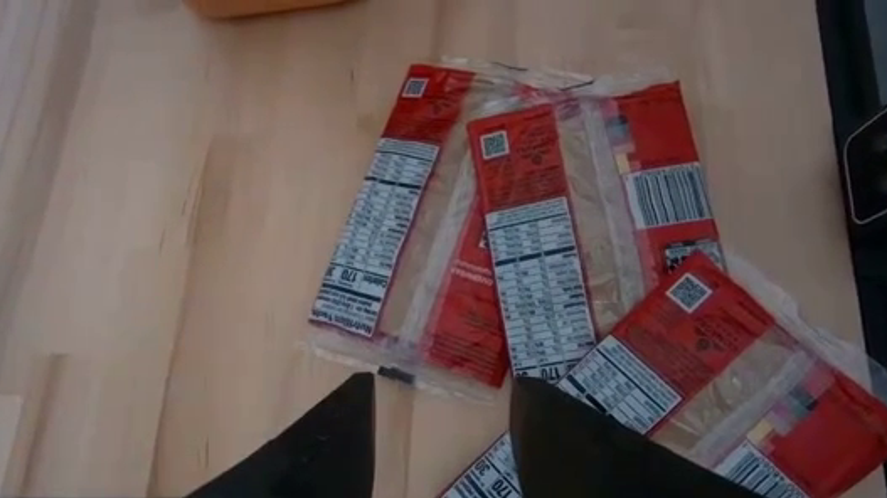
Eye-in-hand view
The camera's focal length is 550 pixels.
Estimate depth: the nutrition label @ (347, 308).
10.7 in
